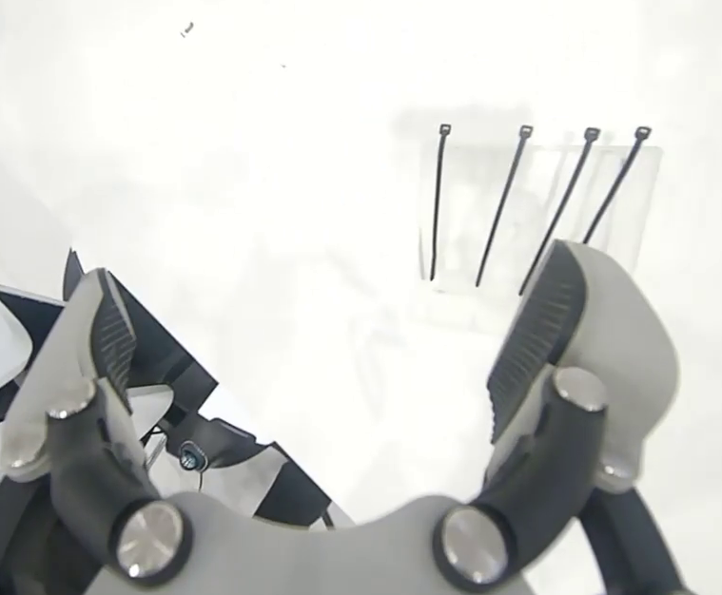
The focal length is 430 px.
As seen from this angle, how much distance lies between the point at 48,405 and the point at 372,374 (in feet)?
0.742

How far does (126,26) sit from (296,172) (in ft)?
0.546

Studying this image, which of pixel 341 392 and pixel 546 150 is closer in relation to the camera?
pixel 546 150

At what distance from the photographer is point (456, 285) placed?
25.5 centimetres

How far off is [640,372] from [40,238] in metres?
1.826

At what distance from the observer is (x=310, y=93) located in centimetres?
24.1

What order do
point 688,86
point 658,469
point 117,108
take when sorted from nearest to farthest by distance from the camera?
point 688,86
point 658,469
point 117,108

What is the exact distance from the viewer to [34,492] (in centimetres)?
7.4

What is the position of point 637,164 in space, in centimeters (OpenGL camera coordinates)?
(12.9, 6.5, -20.8)

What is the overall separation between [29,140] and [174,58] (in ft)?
0.572

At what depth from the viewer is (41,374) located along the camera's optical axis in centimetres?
8.5

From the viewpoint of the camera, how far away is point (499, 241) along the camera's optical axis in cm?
23.9

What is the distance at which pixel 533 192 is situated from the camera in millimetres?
225

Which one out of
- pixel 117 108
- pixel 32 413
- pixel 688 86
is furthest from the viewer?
pixel 117 108

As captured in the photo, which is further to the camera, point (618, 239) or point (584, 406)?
point (618, 239)

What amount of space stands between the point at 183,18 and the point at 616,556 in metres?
0.323

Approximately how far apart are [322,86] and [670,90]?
169 mm

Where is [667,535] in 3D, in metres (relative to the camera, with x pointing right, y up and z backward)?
(0.161, -0.123, -0.266)

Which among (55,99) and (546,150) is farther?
(55,99)

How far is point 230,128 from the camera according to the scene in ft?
0.866

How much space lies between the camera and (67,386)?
0.081 meters

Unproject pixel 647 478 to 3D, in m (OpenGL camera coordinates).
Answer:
(0.150, -0.093, -0.259)

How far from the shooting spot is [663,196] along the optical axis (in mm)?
210
